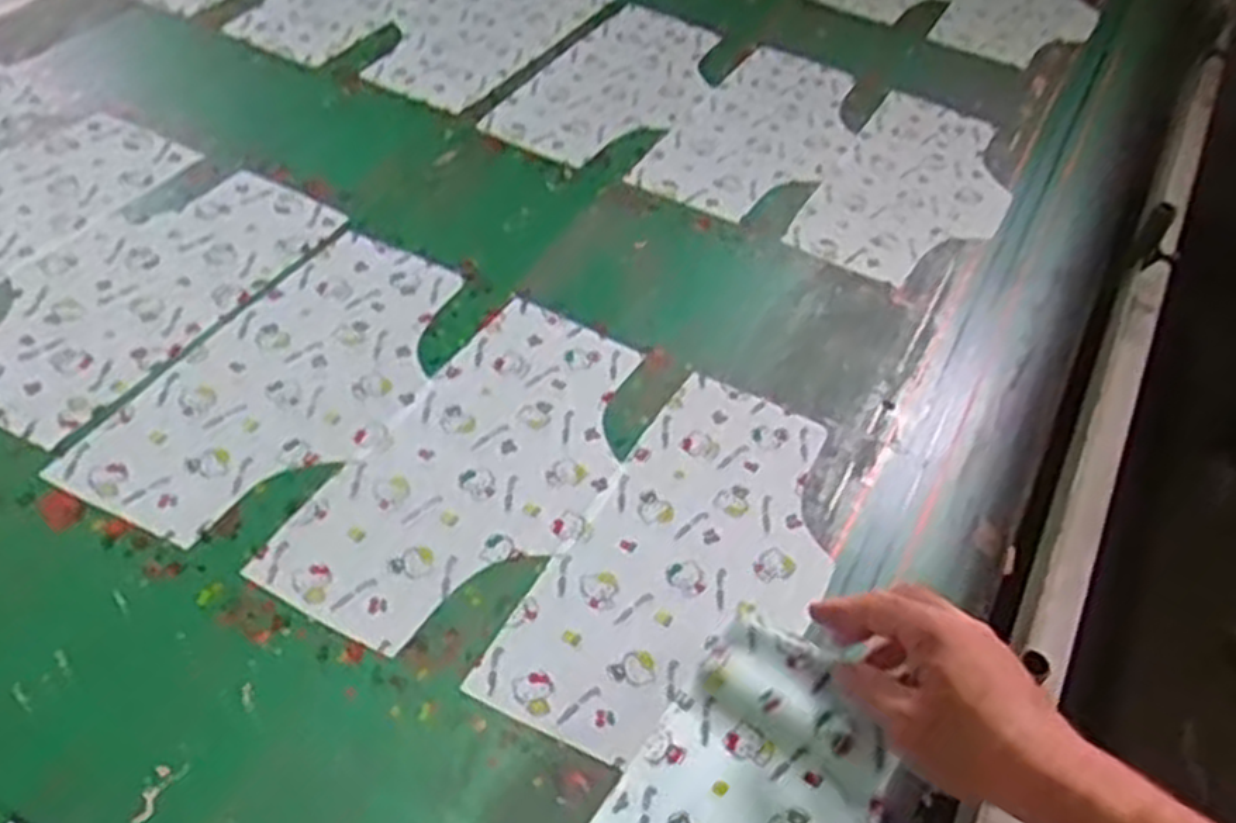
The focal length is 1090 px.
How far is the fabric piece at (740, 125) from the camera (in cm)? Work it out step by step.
Edge pixels: (693, 208), (834, 69)
Real size: about 20.4 cm
Size in the image = sqrt((834 - 693)^2 + (208 - 69)^2) = 198 px
Depth = focal length * real size / size in the image = 1090 * 20.4 / 198 = 112.3 cm
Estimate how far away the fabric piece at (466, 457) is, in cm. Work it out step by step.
Edge pixels: (328, 628), (619, 342)
Real size: about 28.8 cm
Size in the image = sqrt((619 - 328)^2 + (628 - 342)^2) = 408 px
Depth = focal length * real size / size in the image = 1090 * 28.8 / 408 = 76.9 cm
